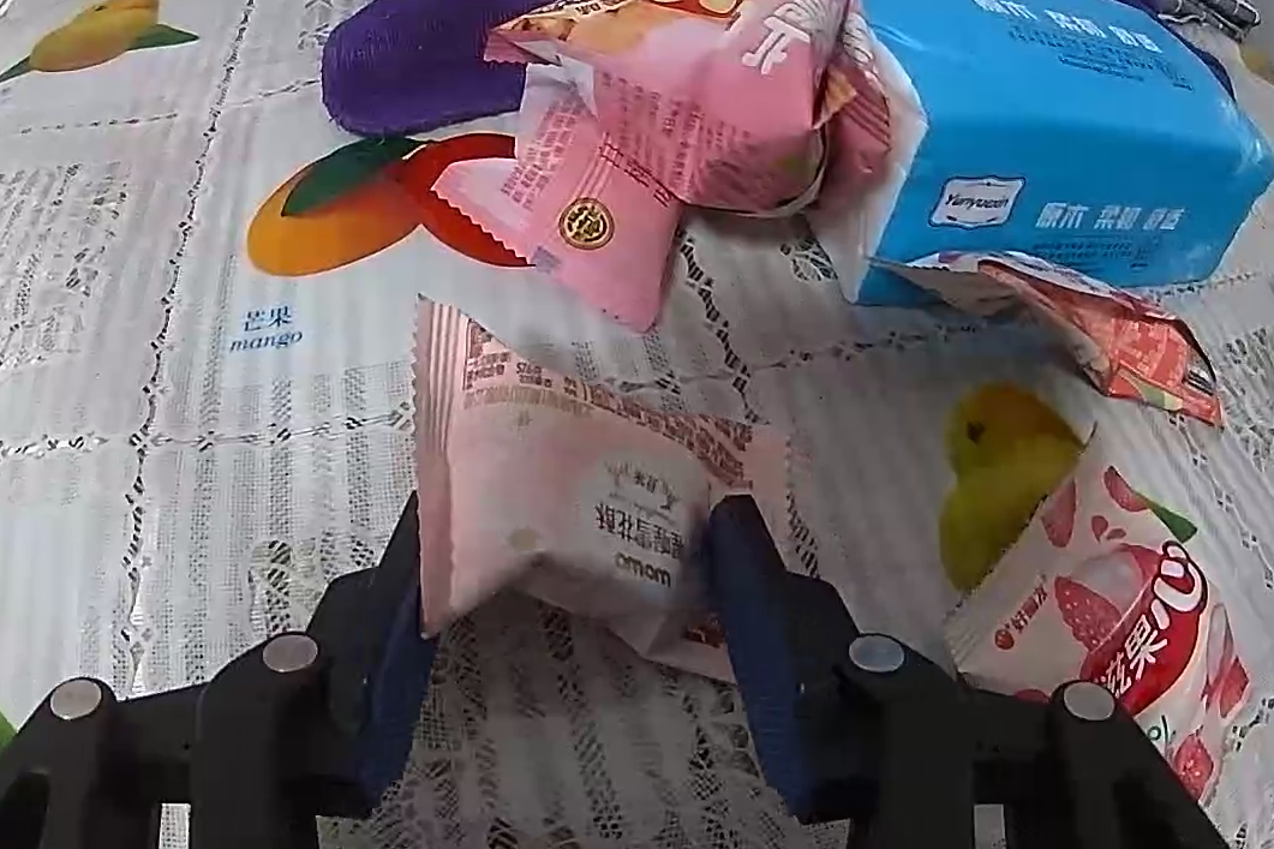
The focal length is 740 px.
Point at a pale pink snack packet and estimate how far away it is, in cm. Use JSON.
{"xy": [569, 204], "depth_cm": 15.4}
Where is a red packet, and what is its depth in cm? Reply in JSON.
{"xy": [1136, 351], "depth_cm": 14.0}
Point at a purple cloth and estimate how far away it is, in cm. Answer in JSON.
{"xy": [402, 64], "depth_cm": 18.4}
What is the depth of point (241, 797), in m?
0.05
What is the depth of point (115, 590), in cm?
10.9
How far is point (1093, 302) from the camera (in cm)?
12.4
